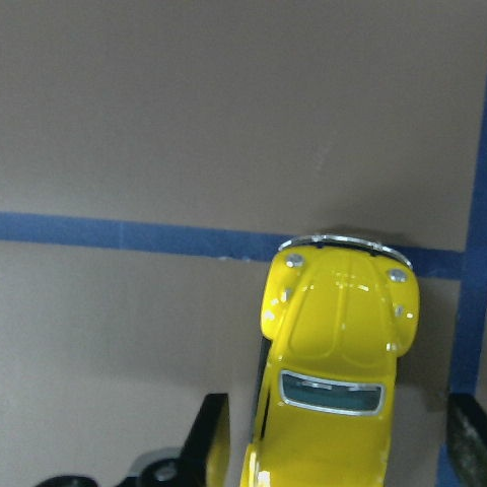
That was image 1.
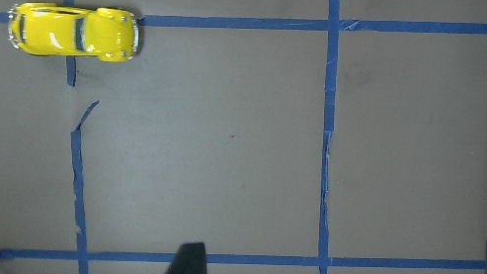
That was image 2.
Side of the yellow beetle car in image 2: left.
